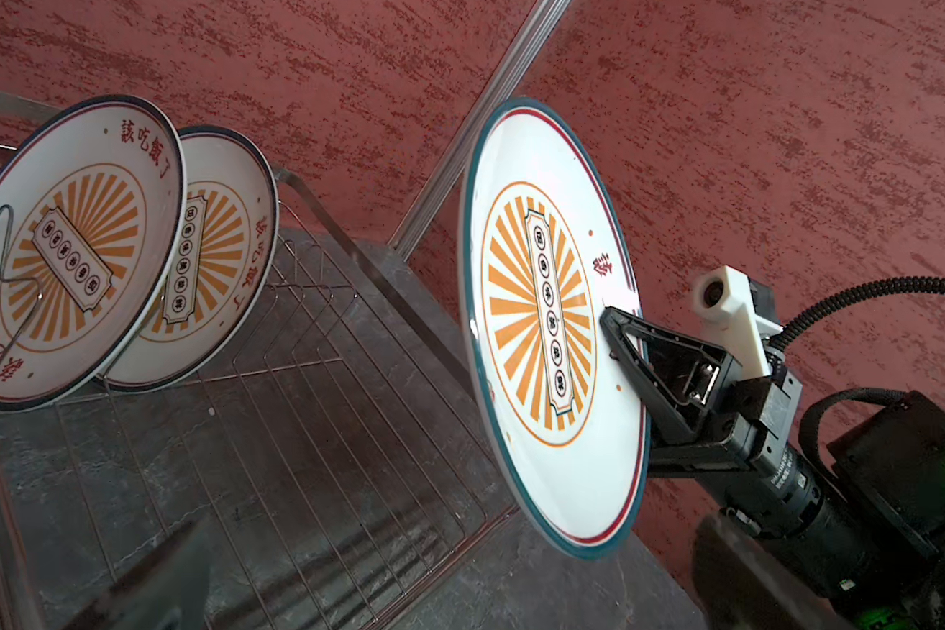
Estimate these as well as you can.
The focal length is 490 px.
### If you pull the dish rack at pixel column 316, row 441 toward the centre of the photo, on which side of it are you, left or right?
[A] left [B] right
[B]

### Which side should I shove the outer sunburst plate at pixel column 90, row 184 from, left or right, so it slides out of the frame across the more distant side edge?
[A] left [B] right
[A]

